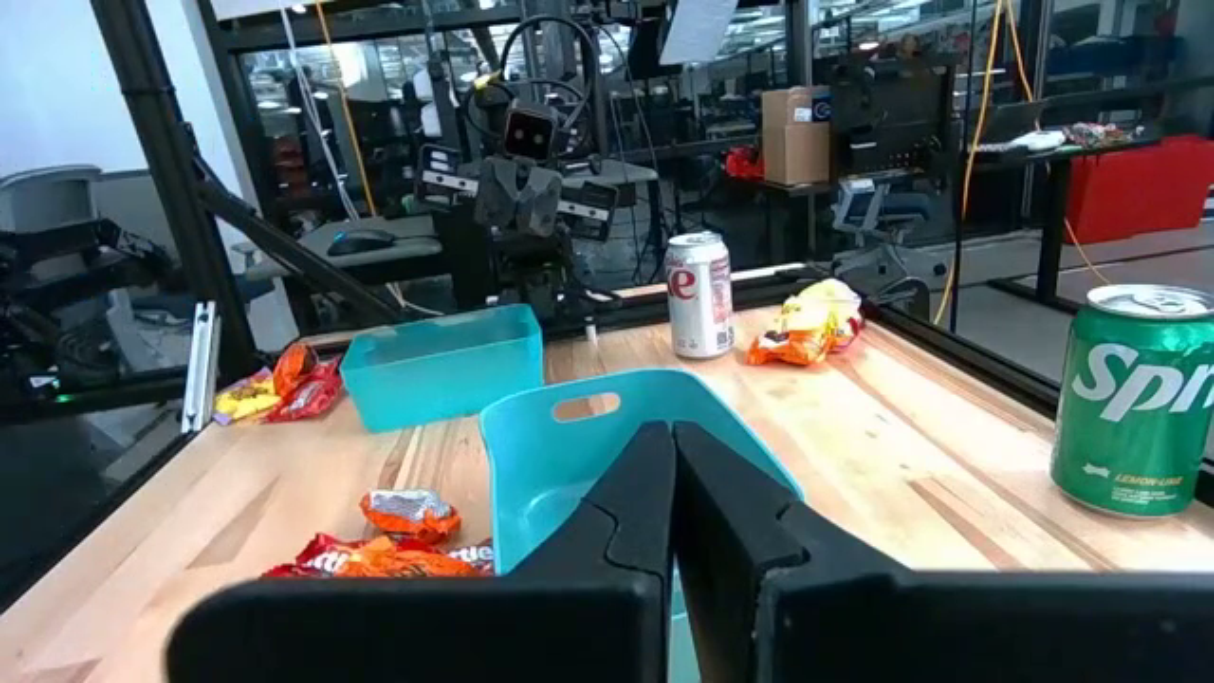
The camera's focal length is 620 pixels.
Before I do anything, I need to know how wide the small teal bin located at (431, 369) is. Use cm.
17.8 centimetres.
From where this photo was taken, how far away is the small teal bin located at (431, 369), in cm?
56.3 centimetres.
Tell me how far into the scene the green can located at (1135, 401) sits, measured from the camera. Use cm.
31.8 centimetres.
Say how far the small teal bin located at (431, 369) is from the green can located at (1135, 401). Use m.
0.505 metres.
